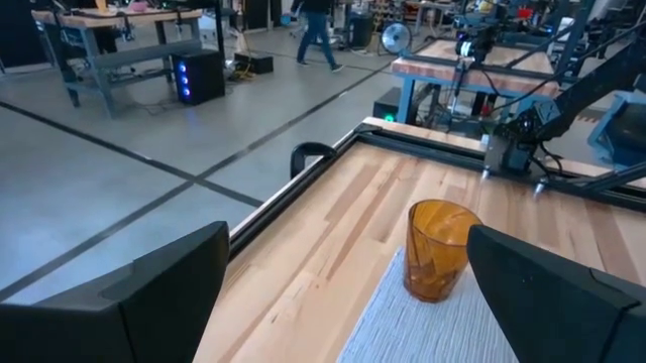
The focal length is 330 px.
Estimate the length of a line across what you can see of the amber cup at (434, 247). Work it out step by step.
True size ≈ 13.6 cm
Endpoints: (416, 296), (451, 201)
Size in pixels = √((451 - 416)² + (296 - 201)²) = 101 px
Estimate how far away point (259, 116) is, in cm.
338.0
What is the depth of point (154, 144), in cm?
273.9
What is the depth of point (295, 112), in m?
3.507
